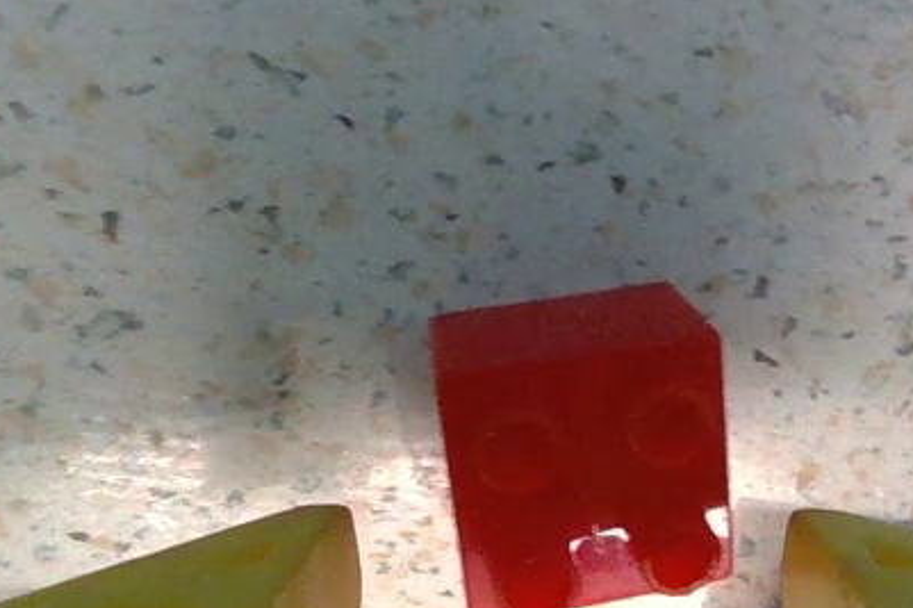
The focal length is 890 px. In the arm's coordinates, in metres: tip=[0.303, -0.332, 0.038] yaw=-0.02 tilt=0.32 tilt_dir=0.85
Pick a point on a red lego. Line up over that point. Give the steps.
Red lego: at (584, 424)
Where the gripper would land: (561, 540)
Offset right in the image ~ 0.003 m
Offset up in the image ~ 0.014 m
Image right, in the arm's axes = (cos(yaw), sin(yaw)) = (cos(-0.02), sin(-0.02)) = (1.000, -0.020)
Image up, in the arm's axes = (-sin(yaw), cos(yaw)) = (0.020, 1.000)
Move = offset right * image right + offset up * image up = 0.003 * (1.000, -0.020) + 0.014 * (0.020, 1.000) = (0.003, 0.014) m
New position = tip + move = (0.303, -0.332) + (0.003, 0.014) = (0.306, -0.318) m
Length of the move = sqrt(0.003**2 + 0.014**2) = 0.014 m
Lined up before moving (within 0.02 m)? 0.014 < 0.02, so yes
